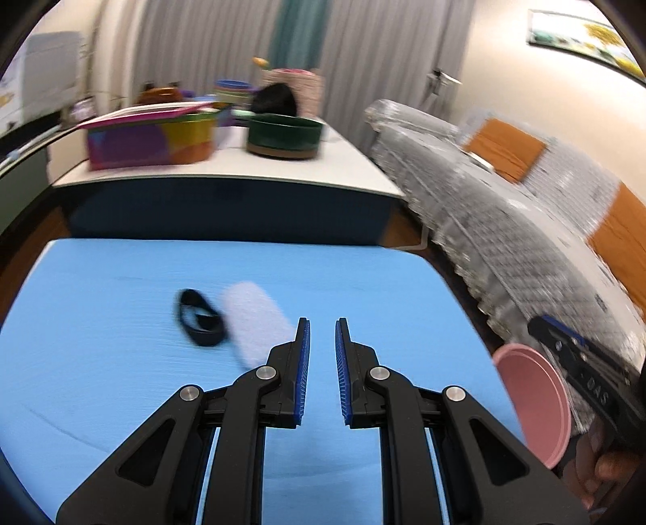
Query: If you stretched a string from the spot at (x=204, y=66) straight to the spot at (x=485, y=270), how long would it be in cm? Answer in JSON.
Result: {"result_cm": 227.2}
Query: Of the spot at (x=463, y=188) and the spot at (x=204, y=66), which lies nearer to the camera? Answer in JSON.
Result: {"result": "spot at (x=463, y=188)"}
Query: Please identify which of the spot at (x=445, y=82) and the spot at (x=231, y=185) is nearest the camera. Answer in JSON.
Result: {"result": "spot at (x=231, y=185)"}
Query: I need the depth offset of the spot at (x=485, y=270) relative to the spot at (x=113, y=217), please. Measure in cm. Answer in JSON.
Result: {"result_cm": 43.8}
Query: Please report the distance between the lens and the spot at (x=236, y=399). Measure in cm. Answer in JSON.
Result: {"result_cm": 6.3}
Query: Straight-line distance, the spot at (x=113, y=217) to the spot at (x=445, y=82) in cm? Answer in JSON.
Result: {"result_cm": 237.5}
